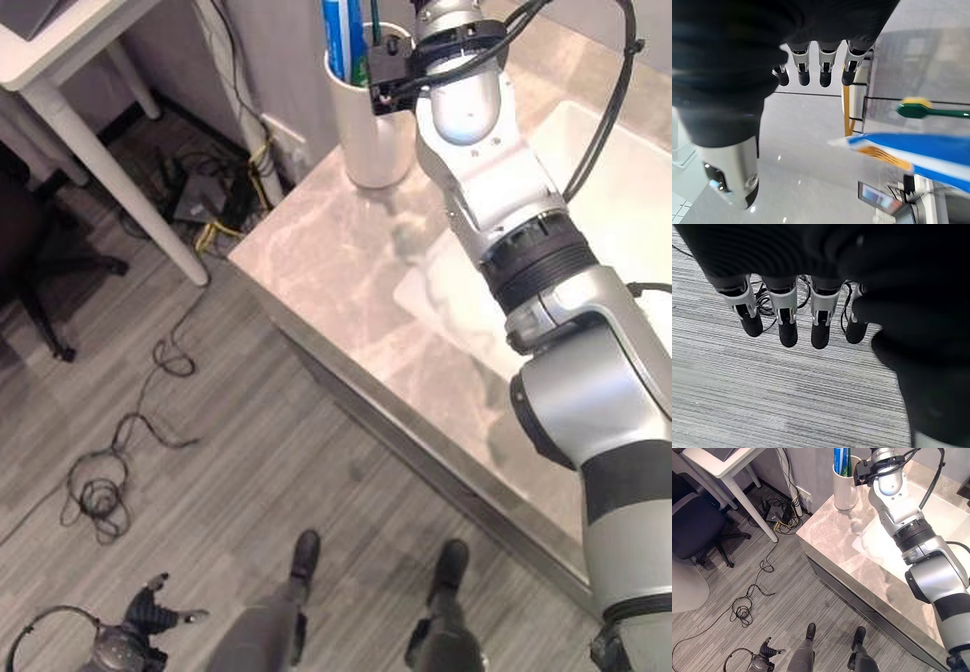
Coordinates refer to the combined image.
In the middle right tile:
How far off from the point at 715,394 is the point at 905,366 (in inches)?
24.45

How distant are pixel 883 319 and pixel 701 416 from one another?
62.1 centimetres

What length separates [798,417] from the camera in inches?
22.34

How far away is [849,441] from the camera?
544mm

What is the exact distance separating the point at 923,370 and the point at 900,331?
0.45 inches

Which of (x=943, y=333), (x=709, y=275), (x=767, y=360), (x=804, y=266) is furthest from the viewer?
(x=767, y=360)

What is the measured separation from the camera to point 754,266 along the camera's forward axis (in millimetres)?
85

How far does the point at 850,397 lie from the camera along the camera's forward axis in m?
0.60

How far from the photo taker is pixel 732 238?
6.8 centimetres

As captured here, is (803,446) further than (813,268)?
Yes

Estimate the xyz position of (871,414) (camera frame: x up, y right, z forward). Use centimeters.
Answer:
(-19.6, 12.5, 57.9)

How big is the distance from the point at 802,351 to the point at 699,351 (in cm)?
29.3

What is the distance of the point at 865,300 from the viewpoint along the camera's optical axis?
2.74 inches

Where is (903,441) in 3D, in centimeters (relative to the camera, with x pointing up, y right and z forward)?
(-25.1, 19.6, 54.8)

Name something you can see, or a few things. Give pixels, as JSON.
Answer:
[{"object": "grey striped floor", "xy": [673, 396]}]

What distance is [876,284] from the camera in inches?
2.51

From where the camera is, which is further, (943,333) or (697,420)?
(697,420)

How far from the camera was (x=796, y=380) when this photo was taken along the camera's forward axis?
618 mm
